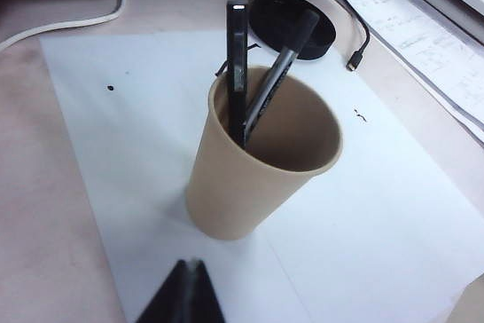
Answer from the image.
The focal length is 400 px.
the cup at (x=237, y=186) side-to-side offset (mm; positive means left)	-11
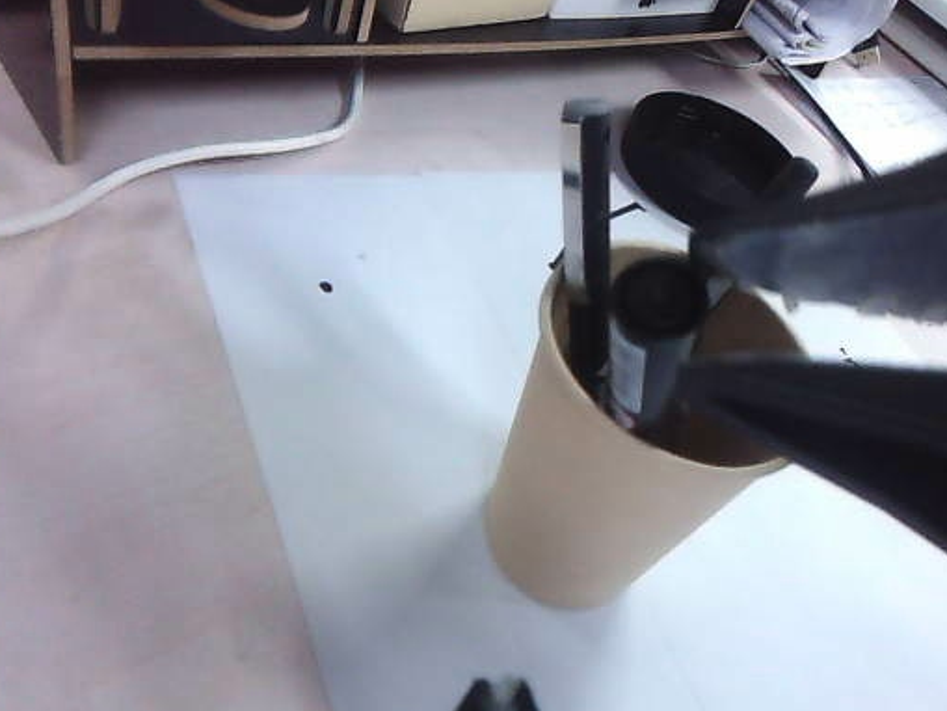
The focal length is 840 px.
the black marker at (x=585, y=116) side-to-side offset (mm; use signs: + is left)	-8
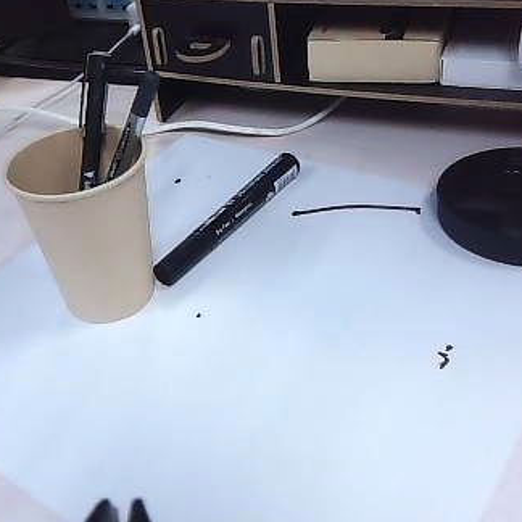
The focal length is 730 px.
the thick black marker at (x=266, y=186) side-to-side offset (mm; use signs: + is left)	-49
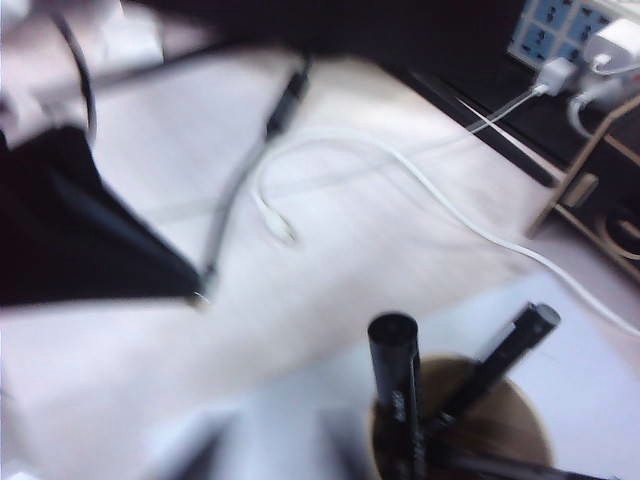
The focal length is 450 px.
the black marker at (x=392, y=330) side-to-side offset (mm; count left as positive)	-32
